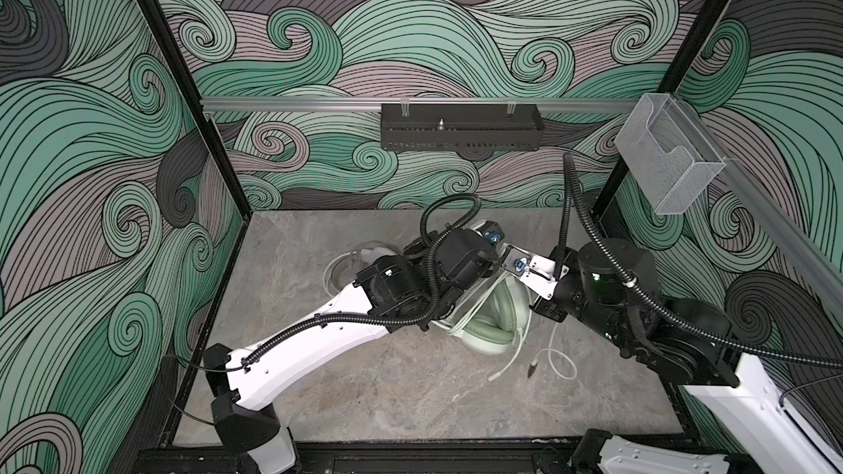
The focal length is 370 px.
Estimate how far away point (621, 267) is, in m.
0.370
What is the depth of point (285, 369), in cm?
41.2
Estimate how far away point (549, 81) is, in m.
0.960
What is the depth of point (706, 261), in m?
0.847
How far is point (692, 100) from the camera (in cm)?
88.9
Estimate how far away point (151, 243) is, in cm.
82.9
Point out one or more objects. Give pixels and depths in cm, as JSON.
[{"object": "black base mounting rail", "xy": [330, 471], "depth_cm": 74.5}]
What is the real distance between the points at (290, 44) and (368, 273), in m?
0.709
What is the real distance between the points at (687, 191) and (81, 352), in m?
1.229
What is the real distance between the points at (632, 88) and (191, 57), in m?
1.123
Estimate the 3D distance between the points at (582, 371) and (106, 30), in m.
1.249
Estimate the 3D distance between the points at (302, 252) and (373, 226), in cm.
24.3
